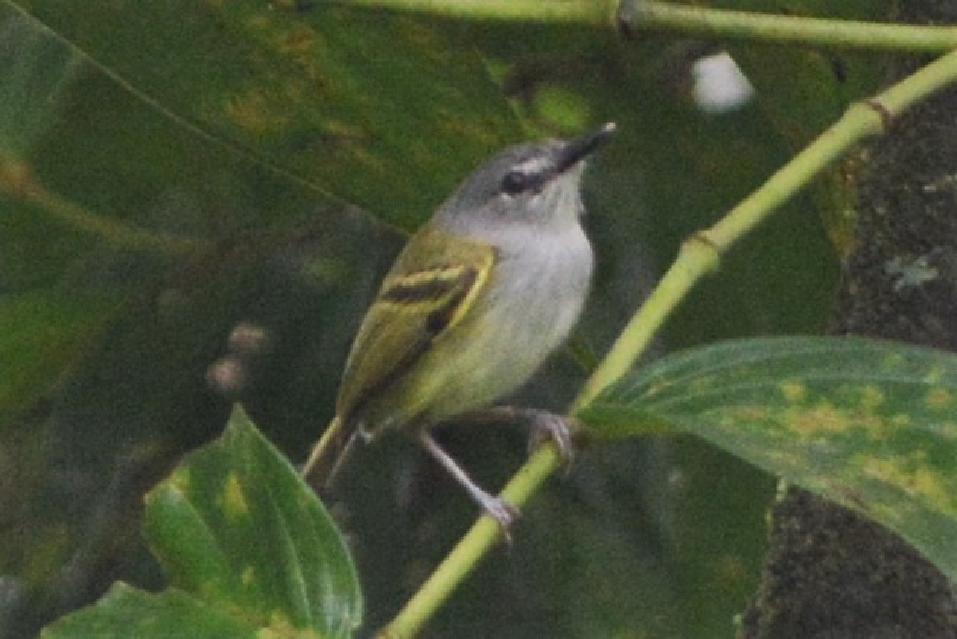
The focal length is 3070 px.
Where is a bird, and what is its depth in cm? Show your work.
Pixel: (472, 311)
Edge pixels: (323, 490), (609, 122)
Size in pixels = sqrt((609 - 323)**2 + (490 - 122)**2) = 466 px
Actual size ~ 9.0 cm
Depth = focal length * actual size / size in pixels = 3070 * 9.0 / 466 = 59.3 cm
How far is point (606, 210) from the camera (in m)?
0.584
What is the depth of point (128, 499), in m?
0.555
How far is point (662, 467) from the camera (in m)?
0.559
